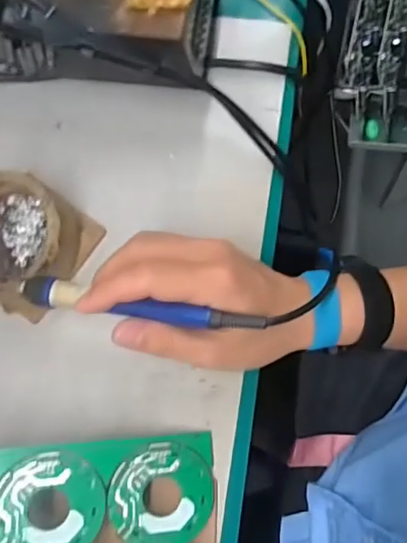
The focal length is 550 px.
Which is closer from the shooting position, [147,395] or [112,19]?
[112,19]

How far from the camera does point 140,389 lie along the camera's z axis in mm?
403

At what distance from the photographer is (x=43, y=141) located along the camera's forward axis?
0.432 metres

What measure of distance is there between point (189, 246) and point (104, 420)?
0.151 meters

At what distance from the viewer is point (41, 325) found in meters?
0.421

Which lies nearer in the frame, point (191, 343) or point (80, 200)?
point (191, 343)

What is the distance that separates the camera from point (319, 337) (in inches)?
13.98

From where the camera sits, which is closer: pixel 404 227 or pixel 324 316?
pixel 324 316

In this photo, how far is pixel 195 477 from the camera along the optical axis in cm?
37.7

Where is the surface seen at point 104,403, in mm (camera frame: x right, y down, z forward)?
(-69, 94, 403)

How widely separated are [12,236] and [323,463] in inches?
13.90

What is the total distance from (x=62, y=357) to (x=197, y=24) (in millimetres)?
250

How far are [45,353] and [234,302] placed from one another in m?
0.165

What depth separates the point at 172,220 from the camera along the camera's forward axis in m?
0.421

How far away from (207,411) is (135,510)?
79 millimetres

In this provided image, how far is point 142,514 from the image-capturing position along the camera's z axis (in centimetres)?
37.0

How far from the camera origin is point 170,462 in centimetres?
37.9

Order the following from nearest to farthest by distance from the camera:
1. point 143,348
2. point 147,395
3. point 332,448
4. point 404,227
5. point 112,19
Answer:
point 143,348, point 112,19, point 147,395, point 332,448, point 404,227

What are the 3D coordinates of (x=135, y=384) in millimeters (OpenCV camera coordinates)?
(-48, 82, 404)

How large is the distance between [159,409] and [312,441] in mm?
234

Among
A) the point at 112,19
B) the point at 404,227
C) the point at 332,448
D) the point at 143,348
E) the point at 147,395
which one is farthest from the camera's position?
the point at 404,227

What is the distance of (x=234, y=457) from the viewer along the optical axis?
385 millimetres

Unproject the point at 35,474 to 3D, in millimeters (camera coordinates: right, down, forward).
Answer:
(-107, 132, 370)
